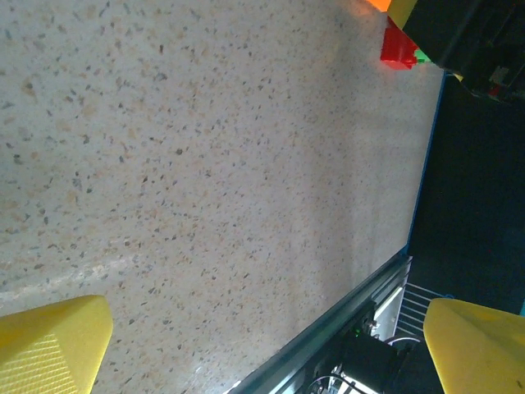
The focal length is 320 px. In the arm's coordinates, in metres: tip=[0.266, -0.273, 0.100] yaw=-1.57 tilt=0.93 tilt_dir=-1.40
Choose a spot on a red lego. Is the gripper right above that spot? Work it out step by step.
Red lego: pixel (399, 48)
Where the gripper would land: (112, 233)
Gap right in the picture ≈ 0.308 m
Gap up in the picture ≈ 0.098 m
Picture right, in the arm's axes = (cos(yaw), sin(yaw)) = (cos(-1.57), sin(-1.57)) = (0.001, -1.000)
Picture up, in the arm's axes = (-sin(yaw), cos(yaw)) = (1.000, 0.001)
Move = gap right × picture right + gap up × picture up = 0.308 × (0.001, -1.000) + 0.098 × (1.000, 0.001) = (0.098, -0.308) m
Target = tip + move = (0.266, -0.273) + (0.098, -0.308) = (0.364, -0.581) m
Length of the move = √(0.098² + (-0.308)²) = 0.323 m
Lined up (within 0.02 m)? 0.323 ≥ 0.02, so no
